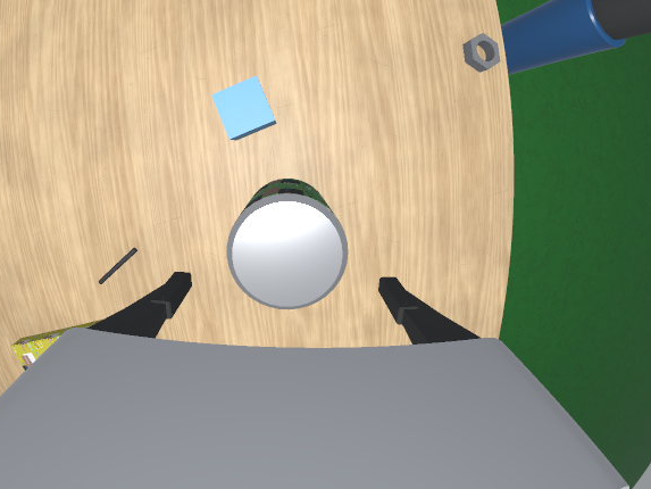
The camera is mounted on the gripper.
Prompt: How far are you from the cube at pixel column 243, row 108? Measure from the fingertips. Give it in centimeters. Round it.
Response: About 16 cm.

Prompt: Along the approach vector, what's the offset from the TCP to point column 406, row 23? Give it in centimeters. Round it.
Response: About 16 cm.

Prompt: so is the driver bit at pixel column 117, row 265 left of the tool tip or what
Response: Yes.

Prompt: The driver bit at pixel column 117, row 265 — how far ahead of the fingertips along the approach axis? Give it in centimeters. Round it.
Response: About 15 cm.

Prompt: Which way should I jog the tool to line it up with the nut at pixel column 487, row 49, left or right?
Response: Right.

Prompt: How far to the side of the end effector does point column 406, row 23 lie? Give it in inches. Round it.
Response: Right: 4 in.

